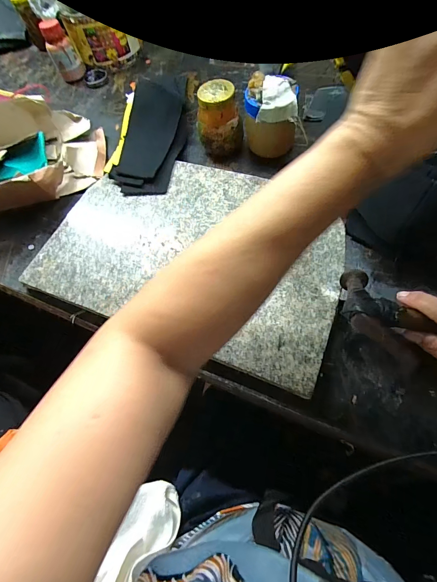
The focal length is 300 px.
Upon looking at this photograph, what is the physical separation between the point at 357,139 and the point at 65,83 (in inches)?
28.31

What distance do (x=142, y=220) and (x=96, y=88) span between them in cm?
42.0

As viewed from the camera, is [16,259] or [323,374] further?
[16,259]

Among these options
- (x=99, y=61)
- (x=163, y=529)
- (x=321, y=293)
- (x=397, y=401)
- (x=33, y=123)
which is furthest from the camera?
(x=99, y=61)

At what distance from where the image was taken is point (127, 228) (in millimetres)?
432

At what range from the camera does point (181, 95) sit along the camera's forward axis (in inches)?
22.75

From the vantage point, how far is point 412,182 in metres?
0.307

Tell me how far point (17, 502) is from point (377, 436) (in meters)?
0.297

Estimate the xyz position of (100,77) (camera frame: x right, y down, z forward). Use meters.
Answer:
(-0.255, -0.463, 0.653)

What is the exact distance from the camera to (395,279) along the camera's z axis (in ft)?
1.207

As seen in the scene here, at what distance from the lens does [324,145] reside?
0.212m

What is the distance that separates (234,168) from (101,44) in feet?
1.393

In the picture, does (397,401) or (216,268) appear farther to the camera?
(397,401)

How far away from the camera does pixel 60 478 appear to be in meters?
0.144

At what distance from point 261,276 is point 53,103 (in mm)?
671

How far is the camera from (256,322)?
345 mm

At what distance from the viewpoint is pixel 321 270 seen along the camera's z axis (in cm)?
36.4

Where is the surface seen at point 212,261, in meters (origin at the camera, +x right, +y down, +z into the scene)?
(-0.004, -0.021, 0.213)

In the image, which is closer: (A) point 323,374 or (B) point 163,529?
(A) point 323,374

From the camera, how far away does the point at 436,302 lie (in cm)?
28.0

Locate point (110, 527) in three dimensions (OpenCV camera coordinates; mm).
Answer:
(-58, 128, 163)

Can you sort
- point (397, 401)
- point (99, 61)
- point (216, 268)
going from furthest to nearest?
point (99, 61) → point (397, 401) → point (216, 268)

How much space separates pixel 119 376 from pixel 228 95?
419 mm
